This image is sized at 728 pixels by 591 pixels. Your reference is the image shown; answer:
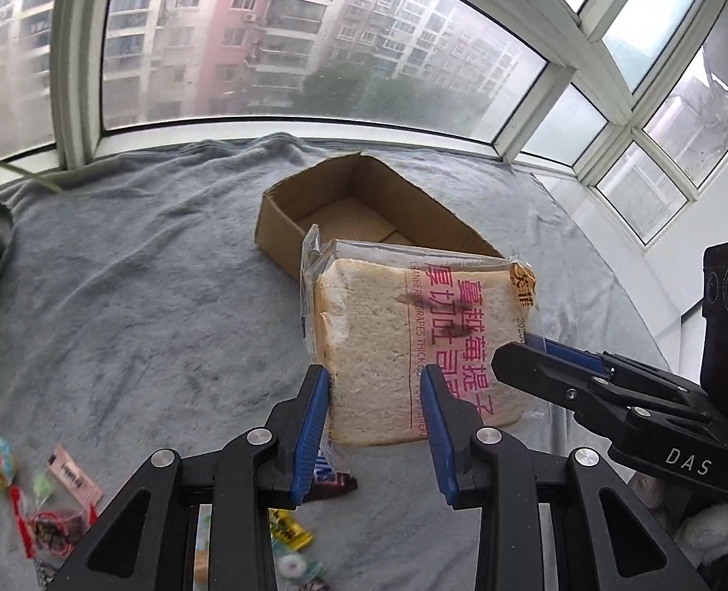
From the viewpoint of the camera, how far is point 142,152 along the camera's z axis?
30.6 cm

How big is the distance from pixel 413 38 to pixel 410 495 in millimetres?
587

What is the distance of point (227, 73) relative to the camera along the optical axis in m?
0.33

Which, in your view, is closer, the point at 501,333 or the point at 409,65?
the point at 501,333

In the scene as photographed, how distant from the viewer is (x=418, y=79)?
47.8 centimetres

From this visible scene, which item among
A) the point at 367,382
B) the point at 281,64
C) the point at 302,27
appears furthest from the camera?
the point at 281,64

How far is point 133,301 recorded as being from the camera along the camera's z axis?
0.736 feet

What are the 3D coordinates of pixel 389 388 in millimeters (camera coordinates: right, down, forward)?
(10, 35, 121)

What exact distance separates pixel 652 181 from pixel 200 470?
1586 mm

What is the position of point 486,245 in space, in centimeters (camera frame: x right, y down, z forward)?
(13.7, -5.5, 35.0)

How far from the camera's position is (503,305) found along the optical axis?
0.15 metres

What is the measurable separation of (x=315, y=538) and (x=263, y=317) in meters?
0.18

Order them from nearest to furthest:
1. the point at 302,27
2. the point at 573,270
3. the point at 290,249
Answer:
the point at 290,249, the point at 302,27, the point at 573,270

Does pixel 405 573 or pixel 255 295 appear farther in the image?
pixel 255 295

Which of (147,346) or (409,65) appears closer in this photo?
(147,346)

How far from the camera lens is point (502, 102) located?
0.61 m

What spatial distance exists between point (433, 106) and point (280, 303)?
50.2cm

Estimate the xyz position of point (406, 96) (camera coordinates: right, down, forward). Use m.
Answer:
(0.073, -0.351, 0.503)

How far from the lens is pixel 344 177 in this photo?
371 millimetres

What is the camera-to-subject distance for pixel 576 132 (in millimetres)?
879

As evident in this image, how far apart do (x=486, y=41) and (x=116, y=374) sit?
0.71 metres

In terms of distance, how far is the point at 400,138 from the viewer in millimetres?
548

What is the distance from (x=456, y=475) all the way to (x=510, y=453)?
1.4 cm
